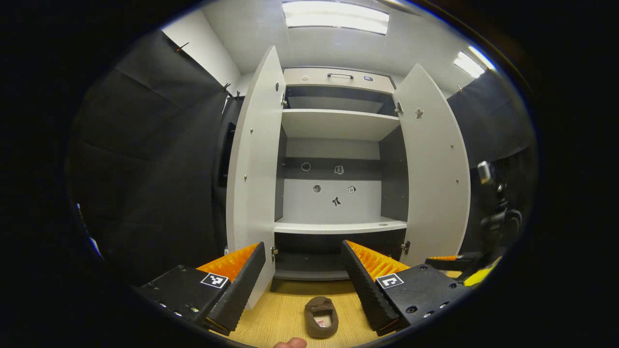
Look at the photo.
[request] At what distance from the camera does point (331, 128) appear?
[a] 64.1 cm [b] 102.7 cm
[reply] [a] 64.1 cm
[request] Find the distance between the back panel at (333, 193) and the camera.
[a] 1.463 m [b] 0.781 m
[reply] [b] 0.781 m
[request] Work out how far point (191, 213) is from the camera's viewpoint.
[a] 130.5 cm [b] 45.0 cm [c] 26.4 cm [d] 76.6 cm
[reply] [d] 76.6 cm
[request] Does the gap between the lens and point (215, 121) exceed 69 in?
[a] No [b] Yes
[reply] [a] No
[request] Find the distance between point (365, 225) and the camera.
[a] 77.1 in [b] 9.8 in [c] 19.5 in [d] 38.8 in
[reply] [c] 19.5 in
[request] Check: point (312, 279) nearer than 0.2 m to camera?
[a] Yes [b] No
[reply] [b] No
